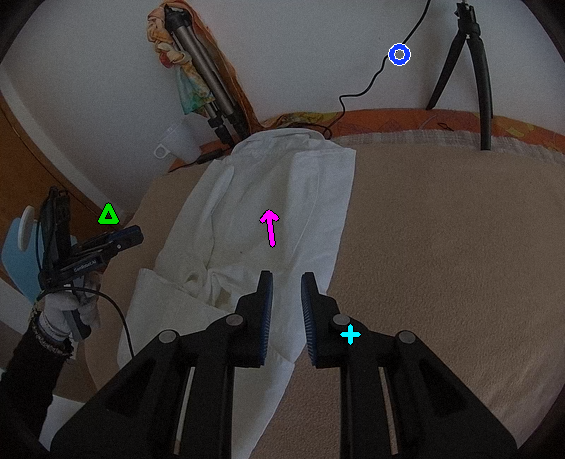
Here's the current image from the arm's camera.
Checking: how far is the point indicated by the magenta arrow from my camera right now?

~252 millimeters

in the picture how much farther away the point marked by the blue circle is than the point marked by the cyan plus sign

~144 millimeters

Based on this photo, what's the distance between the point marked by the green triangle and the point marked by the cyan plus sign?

~1736 millimeters

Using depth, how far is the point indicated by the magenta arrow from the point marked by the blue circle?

~300 millimeters

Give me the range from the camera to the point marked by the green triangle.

~1208 millimeters

